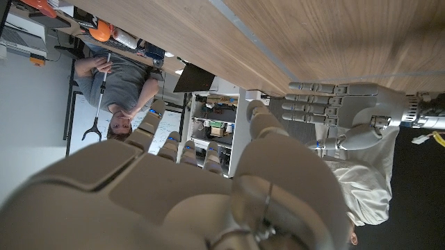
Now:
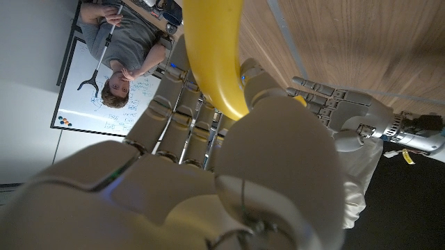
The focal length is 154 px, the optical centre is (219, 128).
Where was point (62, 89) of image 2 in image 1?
[68, 142]
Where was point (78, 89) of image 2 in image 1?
[82, 139]
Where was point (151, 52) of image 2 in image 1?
[145, 88]
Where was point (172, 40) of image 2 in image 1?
[162, 72]
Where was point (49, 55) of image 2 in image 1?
[53, 114]
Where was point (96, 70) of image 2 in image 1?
[96, 117]
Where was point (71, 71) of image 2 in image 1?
[75, 123]
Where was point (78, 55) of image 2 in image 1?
[80, 106]
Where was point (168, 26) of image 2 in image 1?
[155, 61]
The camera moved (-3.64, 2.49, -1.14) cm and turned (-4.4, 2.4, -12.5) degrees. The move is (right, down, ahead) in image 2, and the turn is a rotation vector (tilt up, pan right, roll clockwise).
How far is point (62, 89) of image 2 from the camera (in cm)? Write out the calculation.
In image 1: (68, 142)
Lens distortion: small
Without the rotation = (68, 142) rotated by (4.4, -2.4, 12.5) degrees = (56, 95)
Disparity in x = 56 − 62 = -6 px, too small to triangulate
Depth ≈ 136.0 cm
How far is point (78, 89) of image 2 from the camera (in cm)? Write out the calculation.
In image 1: (82, 139)
Lens distortion: small
Without the rotation = (82, 139) rotated by (4.4, -2.4, 12.5) degrees = (72, 95)
Disparity in x = 72 − 78 = -6 px, too small to triangulate
Depth ≈ 138.4 cm
